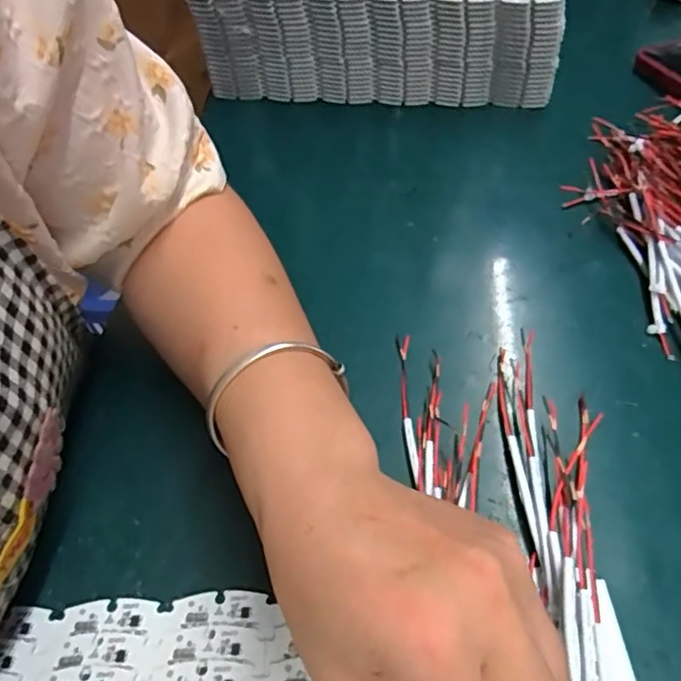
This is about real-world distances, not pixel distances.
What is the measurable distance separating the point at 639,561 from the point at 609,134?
1.075 feet

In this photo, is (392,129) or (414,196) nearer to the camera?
(414,196)

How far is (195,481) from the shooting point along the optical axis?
304mm

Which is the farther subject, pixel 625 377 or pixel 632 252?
pixel 632 252

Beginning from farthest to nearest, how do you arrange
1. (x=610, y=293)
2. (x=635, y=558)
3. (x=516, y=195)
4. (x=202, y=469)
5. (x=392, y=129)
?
(x=392, y=129), (x=516, y=195), (x=610, y=293), (x=202, y=469), (x=635, y=558)

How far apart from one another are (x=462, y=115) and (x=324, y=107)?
12.3 cm

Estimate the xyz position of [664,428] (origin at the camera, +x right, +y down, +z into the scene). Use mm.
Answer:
(172, 47, 302)

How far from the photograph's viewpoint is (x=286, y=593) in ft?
0.639

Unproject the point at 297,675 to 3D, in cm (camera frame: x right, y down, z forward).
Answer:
(-1.8, 14.0, 23.8)

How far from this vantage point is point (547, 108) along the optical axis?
50.7 cm

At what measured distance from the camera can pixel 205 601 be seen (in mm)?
267

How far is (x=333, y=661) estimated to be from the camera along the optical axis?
0.175 meters

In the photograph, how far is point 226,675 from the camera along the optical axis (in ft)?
0.792

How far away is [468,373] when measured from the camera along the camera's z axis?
1.089 feet

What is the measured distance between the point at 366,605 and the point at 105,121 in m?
0.227

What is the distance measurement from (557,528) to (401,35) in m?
0.398

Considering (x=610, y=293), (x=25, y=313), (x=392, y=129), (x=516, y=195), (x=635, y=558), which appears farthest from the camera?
(x=392, y=129)

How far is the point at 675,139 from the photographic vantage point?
0.396m

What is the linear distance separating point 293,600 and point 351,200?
33.6cm

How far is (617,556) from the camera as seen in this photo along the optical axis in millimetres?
264

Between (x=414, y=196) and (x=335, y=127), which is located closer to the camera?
(x=414, y=196)

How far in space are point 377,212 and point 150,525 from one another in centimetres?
27.0

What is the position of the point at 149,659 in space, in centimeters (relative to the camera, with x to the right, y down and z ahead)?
(-8.2, 13.8, 25.0)
